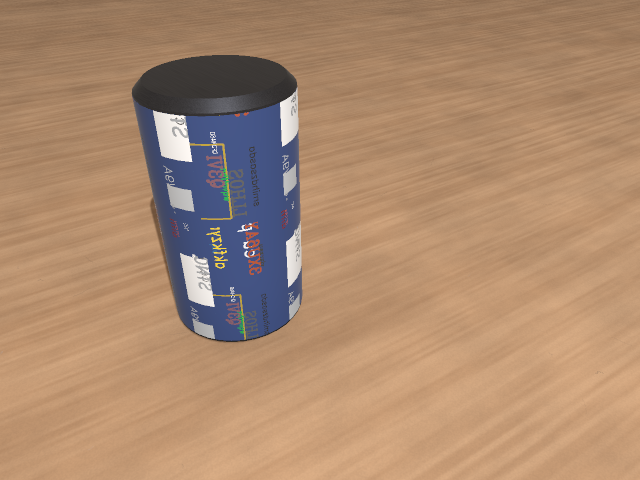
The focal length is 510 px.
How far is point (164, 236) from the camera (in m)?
0.228
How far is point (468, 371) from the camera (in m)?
0.236
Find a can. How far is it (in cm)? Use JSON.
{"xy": [226, 190], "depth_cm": 19.9}
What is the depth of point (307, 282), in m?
0.289
